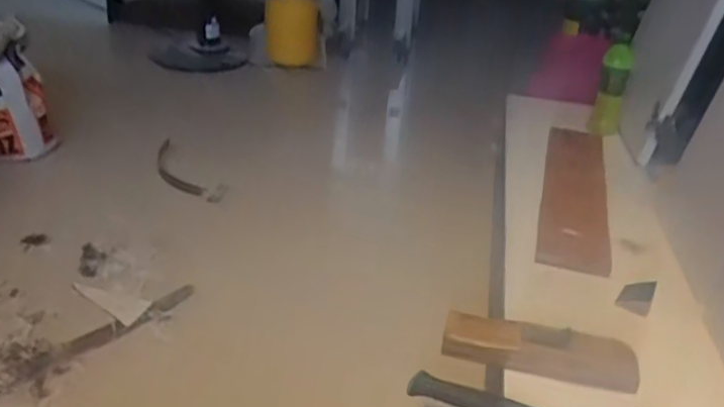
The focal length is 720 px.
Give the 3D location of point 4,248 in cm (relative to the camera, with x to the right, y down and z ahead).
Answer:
(-63.9, 8.2, 131.8)

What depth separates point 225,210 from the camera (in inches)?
61.66

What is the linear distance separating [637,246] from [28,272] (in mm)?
1003

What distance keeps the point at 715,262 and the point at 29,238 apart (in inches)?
45.75

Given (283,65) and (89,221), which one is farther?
(283,65)

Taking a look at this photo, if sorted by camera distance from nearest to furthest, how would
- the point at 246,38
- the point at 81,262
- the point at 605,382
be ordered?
the point at 605,382, the point at 81,262, the point at 246,38

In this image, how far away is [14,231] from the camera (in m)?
1.369

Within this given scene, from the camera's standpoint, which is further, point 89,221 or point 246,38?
point 246,38

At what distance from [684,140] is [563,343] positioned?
0.697 metres

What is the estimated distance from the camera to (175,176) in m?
1.560

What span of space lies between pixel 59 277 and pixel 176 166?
0.433 m

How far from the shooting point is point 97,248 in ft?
4.190

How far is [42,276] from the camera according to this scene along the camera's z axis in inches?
47.82

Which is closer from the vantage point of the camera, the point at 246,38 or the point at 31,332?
the point at 31,332

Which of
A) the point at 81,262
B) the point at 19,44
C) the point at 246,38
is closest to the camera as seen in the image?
the point at 81,262

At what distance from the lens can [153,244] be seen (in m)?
1.313

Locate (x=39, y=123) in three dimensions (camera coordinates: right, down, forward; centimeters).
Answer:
(-71.5, -17.7, 163.8)

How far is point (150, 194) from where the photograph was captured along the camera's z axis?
1.526 m

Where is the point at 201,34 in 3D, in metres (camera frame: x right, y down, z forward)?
(-0.563, -0.593, 2.565)

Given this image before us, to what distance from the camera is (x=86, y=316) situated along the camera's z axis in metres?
1.114

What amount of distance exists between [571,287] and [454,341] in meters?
0.289

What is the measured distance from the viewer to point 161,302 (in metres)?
1.155

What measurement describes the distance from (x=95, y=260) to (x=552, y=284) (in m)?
0.777
